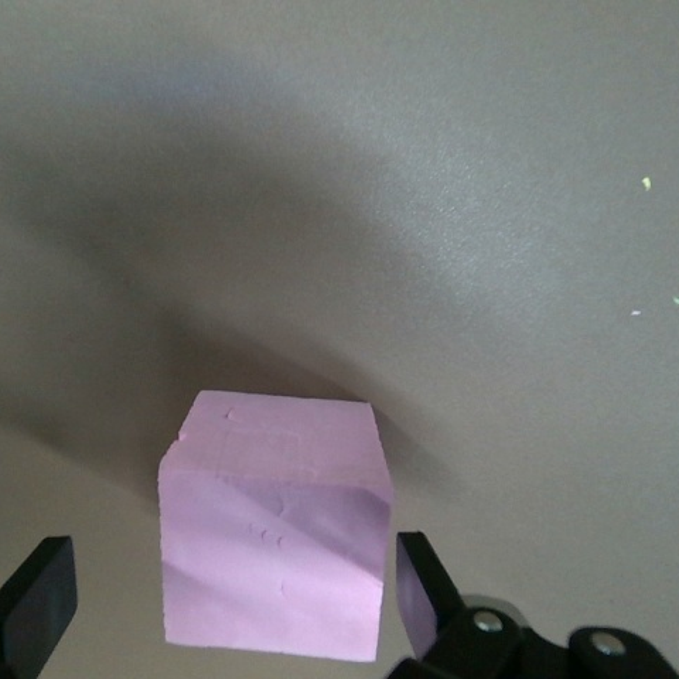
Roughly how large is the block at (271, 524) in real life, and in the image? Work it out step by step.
True span ≈ 7.8 cm
Endpoints: (260, 649), (284, 397)
Span in the image = sqrt((284 - 260)^2 + (649 - 397)^2) = 253 px
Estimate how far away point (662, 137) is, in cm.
16.8
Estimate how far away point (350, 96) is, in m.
0.172
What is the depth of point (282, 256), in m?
0.186
